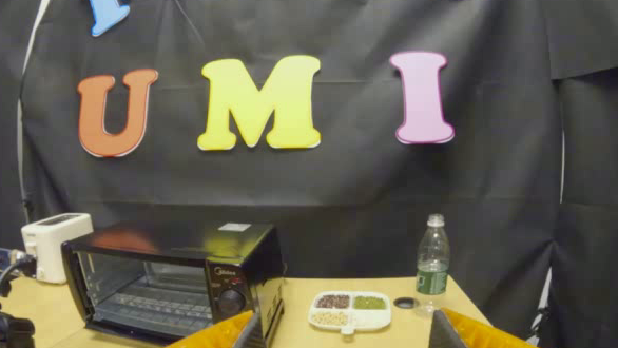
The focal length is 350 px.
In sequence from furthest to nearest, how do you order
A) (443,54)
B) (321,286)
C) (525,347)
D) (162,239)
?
1. (443,54)
2. (321,286)
3. (162,239)
4. (525,347)

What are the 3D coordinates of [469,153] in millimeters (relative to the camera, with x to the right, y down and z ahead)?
(445, -68, 861)

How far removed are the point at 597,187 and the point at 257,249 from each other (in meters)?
0.84

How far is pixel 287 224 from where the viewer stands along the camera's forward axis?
3.003 feet

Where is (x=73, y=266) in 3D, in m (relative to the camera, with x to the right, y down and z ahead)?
(-0.401, 0.168, 0.441)

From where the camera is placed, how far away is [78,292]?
44.2 centimetres

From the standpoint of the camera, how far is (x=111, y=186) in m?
0.96

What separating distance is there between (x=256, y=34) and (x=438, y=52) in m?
0.54

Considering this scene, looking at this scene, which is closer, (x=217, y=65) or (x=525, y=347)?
(x=525, y=347)

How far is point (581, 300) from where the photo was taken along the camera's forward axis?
0.63 meters

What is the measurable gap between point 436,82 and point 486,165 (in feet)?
0.99

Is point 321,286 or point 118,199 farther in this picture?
point 118,199

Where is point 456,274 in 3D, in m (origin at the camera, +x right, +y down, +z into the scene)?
(0.421, 0.331, 0.868)

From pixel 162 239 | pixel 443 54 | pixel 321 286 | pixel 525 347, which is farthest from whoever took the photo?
pixel 443 54

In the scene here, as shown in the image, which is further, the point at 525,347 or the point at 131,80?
the point at 131,80

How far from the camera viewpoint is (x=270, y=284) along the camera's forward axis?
0.56 meters

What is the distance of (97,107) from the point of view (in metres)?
0.95

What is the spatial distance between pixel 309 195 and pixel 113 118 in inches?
27.45

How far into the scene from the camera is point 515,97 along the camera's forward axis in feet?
2.75

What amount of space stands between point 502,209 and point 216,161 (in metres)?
0.83

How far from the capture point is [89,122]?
95.6cm

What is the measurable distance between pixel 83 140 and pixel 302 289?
0.90 metres

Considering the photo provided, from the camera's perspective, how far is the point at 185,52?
931mm
